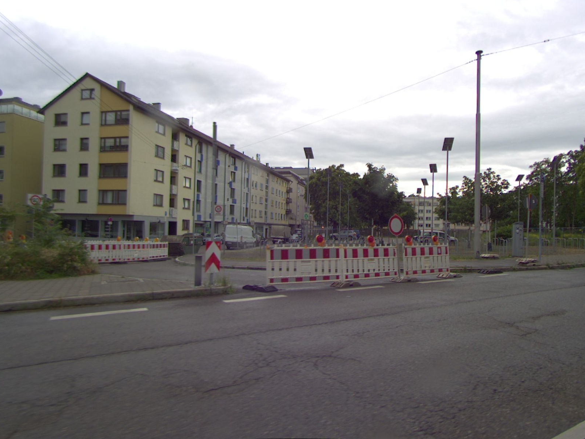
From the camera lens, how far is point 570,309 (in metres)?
6.61

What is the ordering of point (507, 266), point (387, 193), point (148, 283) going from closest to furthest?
point (148, 283) → point (507, 266) → point (387, 193)

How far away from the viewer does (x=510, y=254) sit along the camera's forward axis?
1688 cm

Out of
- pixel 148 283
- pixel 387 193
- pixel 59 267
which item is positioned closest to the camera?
pixel 148 283

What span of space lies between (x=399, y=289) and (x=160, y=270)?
9.25m

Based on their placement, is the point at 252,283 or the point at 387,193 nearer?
the point at 252,283

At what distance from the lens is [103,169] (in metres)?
40.0

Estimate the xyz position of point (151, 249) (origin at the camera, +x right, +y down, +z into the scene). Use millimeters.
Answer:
(-8508, 1740, 21916)

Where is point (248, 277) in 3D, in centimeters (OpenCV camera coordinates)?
(-142, 179, 1157)

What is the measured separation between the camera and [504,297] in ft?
25.0

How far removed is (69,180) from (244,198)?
32.1 meters

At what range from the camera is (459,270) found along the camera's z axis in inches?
511

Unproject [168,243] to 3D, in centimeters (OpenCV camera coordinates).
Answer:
(-913, 172, 2667)

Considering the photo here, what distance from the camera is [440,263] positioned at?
11.9m

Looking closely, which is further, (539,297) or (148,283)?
(148,283)

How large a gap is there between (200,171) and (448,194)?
3365cm

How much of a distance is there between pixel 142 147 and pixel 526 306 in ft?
134

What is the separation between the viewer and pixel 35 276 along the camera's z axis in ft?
34.3

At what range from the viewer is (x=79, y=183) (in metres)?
40.0

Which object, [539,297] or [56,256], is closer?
[539,297]

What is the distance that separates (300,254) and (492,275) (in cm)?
658

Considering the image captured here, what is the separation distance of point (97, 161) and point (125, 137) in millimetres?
4311

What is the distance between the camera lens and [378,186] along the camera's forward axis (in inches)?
858
